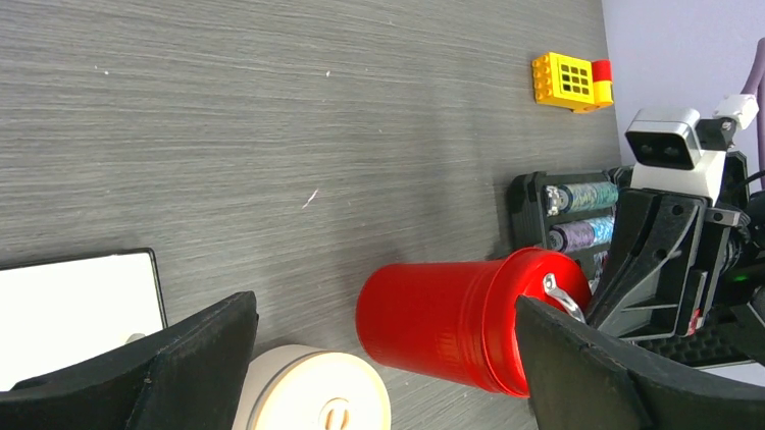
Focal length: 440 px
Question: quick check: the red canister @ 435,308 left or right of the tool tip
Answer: right

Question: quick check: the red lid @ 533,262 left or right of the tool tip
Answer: right

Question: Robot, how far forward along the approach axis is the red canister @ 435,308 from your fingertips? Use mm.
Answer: 104 mm

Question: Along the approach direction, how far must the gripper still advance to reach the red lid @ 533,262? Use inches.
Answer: 4 in

